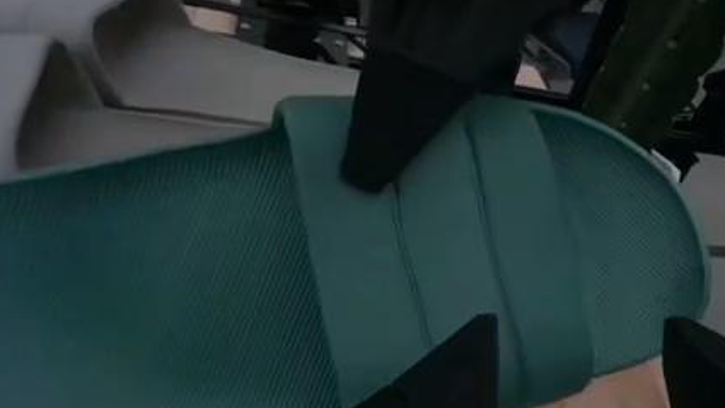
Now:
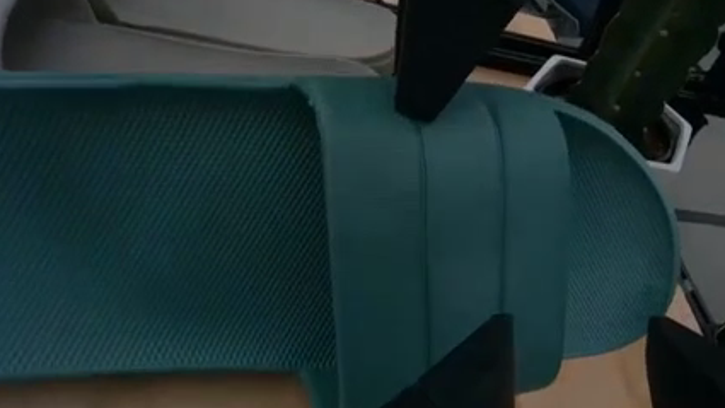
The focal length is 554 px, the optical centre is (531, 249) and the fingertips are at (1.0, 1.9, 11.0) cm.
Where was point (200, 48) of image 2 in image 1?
[202, 126]
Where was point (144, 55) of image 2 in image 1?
[148, 137]
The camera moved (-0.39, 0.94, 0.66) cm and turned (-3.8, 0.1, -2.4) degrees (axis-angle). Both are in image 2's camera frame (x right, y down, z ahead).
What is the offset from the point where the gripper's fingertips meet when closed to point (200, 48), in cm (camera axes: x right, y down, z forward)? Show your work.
In image 1: (202, 126)
Lens distortion: small
Corrected for the turn = (202, 126) rotated by (3.8, -0.1, 2.4) degrees = (201, 73)
Parallax in y = 73 - 48 = 25 px
Pixels from centre = 73 - 249 = -176 px
Depth = (focal length × move down - pixels from centre × move ahead) / parallax = (554 × 0.94 - (-176) × 0.66) / 25 = (520.76 - (-116.16)) / 25 = 636.92 / 25 = 25.5 cm
Right of the camera ≈ -15.4 cm
Down from the camera ≈ -9.3 cm
Offset = (right, down, depth) - fingertips = (-15.4, -9.3, 25.5) - (1.0, 1.9, 11.0) = (-16.4, -11.2, 14.5) cm
Is that point where the fingertips would close? no
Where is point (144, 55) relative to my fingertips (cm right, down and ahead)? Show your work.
In image 1: (148, 137)
Lens distortion: small
Corrected for the turn = (148, 137) rotated by (3.8, -0.1, 2.4) degrees = (146, 82)
Parallax in y = 82 - 55 = 27 px
Pixels from centre = 82 - 249 = -167 px
Depth = (focal length × move down - pixels from centre × move ahead) / parallax = (554 × 0.94 - (-167) × 0.66) / 27 = (520.76 - (-110.22)) / 27 = 630.98 / 27 = 23.4 cm
Right of the camera ≈ -16.6 cm
Down from the camera ≈ -8.3 cm
Offset = (right, down, depth) - fingertips = (-16.6, -8.3, 23.4) - (1.0, 1.9, 11.0) = (-17.6, -10.2, 12.4) cm
Is that point where the fingertips would close? no
